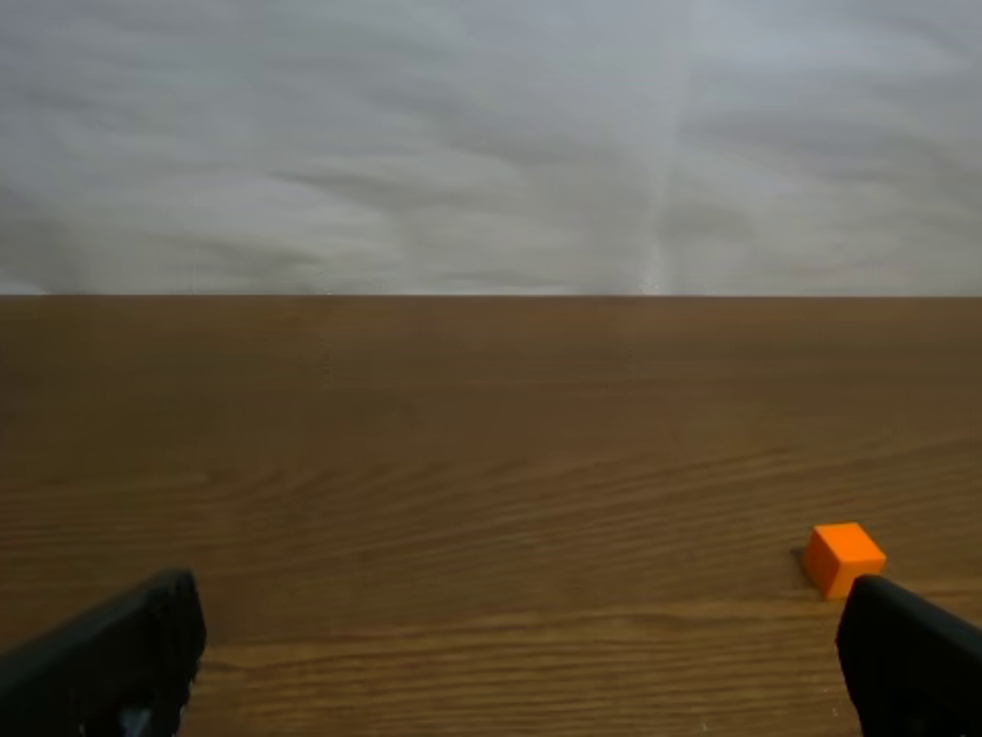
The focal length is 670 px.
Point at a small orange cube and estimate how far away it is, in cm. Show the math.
Pixel: (843, 555)
Edge pixels: (809, 576), (867, 535)
Size in pixels = √((867 - 809)² + (576 - 535)²) = 71 px
Actual size ≈ 3.7 cm
Depth = focal length · actual size / size in pixels = 670 · 3.7 / 71 = 34.9 cm
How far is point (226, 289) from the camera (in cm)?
61.3
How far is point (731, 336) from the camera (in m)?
0.611
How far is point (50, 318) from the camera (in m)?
0.547
